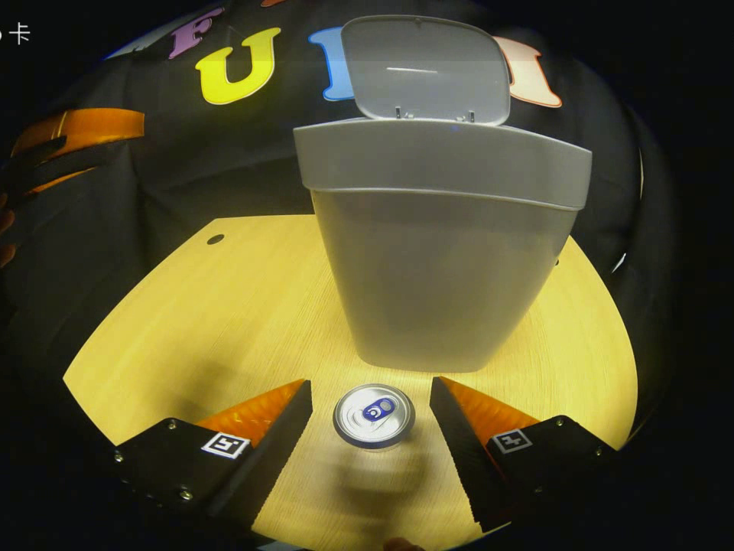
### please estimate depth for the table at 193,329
12.9 in

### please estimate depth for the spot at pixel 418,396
9.3 in

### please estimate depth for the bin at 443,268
6.0 in

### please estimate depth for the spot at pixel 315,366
10.9 in

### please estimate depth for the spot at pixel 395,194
4.8 in

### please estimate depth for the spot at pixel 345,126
4.0 in

